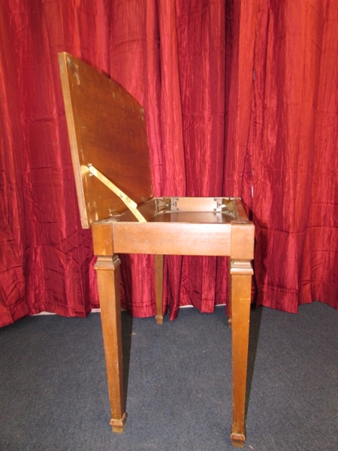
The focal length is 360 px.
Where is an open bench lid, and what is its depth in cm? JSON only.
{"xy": [104, 140], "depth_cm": 87.2}
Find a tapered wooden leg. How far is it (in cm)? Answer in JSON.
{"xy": [239, 343], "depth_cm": 76.1}
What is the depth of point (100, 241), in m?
0.763
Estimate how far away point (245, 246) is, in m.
0.723
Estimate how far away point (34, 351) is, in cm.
114.1
